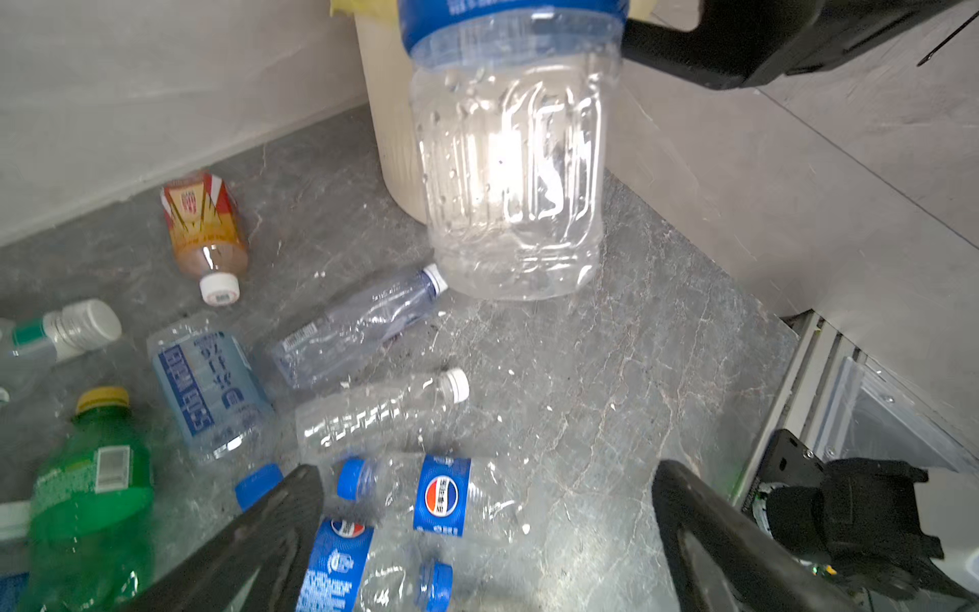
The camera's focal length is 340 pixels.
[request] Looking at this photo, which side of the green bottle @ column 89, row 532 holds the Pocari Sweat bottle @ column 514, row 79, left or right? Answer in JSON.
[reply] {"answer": "right"}
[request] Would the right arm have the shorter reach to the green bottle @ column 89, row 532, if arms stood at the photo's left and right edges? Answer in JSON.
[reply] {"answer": "no"}
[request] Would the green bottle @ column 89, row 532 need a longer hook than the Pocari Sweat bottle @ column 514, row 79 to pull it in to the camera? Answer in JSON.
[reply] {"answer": "yes"}
